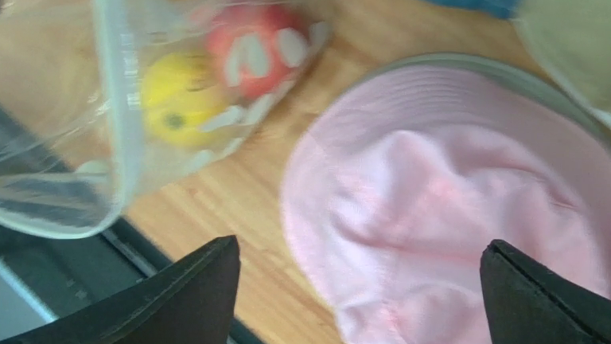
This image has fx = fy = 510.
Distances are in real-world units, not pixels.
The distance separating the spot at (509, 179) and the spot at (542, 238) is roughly 4.4 centimetres.
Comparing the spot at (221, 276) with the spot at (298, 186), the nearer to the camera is the spot at (221, 276).
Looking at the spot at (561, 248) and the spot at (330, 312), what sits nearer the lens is the spot at (561, 248).
